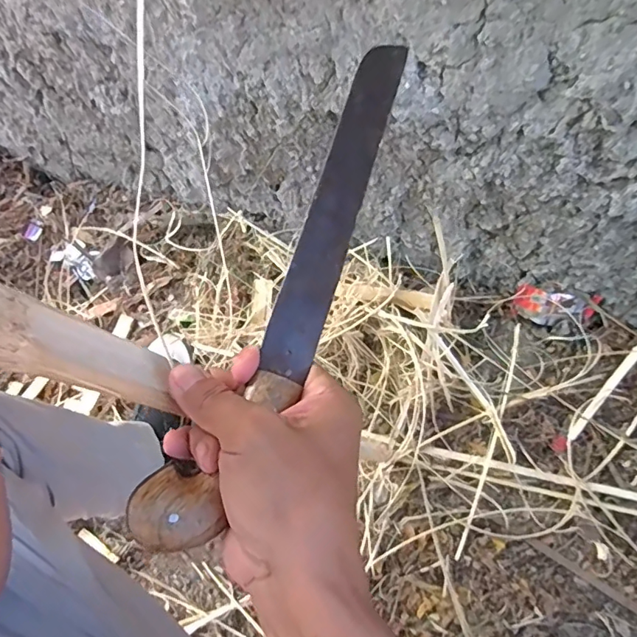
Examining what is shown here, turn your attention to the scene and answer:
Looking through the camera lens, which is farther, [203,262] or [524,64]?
[203,262]

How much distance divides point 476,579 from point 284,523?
0.600 m

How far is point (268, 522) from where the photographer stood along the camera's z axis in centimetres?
19.3

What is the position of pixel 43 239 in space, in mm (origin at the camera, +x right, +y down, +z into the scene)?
(-556, -159, 986)

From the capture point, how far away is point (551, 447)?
28.62 inches

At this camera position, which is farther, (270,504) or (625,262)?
(625,262)

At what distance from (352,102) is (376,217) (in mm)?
506

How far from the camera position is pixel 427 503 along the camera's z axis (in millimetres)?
712

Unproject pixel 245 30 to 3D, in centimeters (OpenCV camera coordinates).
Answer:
(-9.3, -37.0, 62.6)

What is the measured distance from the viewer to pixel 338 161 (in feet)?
0.951

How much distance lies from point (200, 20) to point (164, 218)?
38.6 cm

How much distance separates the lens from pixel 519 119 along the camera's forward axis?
0.586 metres

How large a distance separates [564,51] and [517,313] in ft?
1.264

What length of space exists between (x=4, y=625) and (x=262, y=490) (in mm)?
285

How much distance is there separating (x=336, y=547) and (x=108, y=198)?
981 millimetres

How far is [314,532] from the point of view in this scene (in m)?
0.191

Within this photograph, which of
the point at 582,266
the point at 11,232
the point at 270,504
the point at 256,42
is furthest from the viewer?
the point at 11,232

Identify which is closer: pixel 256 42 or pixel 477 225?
pixel 256 42

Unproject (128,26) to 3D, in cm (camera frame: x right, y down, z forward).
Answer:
(-27.0, -41.4, 69.2)

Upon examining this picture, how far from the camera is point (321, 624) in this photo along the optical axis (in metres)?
0.187

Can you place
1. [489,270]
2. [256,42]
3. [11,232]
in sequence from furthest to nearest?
[11,232]
[489,270]
[256,42]

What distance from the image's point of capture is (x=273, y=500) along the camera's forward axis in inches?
7.64

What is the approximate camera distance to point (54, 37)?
2.462 ft
